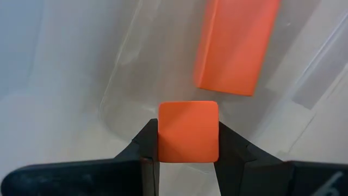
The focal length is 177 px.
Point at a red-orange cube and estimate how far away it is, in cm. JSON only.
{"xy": [188, 132], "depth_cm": 8.5}
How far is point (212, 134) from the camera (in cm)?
8.5
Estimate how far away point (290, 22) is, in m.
0.114
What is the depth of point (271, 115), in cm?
13.6
